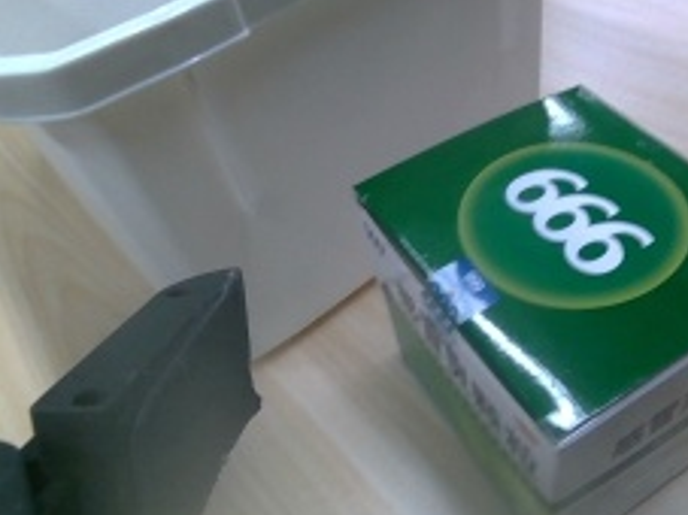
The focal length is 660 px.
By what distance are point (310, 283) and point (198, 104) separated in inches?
3.16

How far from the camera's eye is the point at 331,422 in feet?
0.71

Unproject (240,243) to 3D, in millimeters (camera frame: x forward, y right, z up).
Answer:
(195, -28, 4)

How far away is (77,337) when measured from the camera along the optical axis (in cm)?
27.5

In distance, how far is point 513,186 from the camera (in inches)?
6.34

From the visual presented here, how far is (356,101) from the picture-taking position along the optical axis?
191 millimetres

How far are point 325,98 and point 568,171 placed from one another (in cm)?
6.8

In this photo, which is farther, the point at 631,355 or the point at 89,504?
the point at 631,355

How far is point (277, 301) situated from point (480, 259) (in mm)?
89

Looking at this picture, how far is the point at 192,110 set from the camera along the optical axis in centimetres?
16.1

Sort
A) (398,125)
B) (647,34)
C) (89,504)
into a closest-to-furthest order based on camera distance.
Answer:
(89,504)
(398,125)
(647,34)

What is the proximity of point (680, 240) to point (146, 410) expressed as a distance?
118mm

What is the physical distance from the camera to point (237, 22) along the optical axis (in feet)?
0.49

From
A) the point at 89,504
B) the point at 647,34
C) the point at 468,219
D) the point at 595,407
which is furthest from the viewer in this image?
the point at 647,34

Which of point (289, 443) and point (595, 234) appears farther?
point (289, 443)

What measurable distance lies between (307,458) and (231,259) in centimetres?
6.7

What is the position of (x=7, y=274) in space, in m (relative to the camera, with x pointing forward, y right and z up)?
(0.310, -0.144, -0.007)

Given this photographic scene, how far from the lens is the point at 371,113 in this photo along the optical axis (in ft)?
0.65

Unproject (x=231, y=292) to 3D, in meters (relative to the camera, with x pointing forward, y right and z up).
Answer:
(0.094, -0.015, -0.005)

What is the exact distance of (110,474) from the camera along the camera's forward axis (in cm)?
7.0

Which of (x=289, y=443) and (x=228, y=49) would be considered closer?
(x=228, y=49)

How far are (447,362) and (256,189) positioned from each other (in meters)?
0.07

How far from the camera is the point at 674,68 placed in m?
0.30
